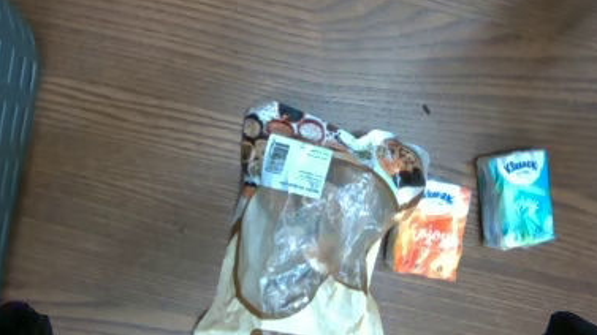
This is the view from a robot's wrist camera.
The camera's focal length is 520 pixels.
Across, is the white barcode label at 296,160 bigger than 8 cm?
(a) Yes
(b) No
b
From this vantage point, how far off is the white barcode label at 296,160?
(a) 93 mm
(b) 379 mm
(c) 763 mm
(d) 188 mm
b
